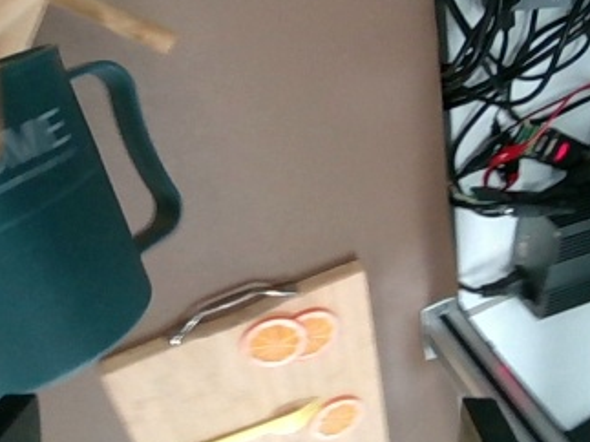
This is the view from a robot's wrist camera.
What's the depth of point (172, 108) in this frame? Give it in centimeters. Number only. 48.5
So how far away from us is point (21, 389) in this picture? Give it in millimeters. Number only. 211
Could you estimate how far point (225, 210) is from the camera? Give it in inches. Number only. 21.7
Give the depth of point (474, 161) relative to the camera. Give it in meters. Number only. 0.628
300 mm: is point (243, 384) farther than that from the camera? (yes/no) Yes
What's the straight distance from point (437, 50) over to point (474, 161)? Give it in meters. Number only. 0.129
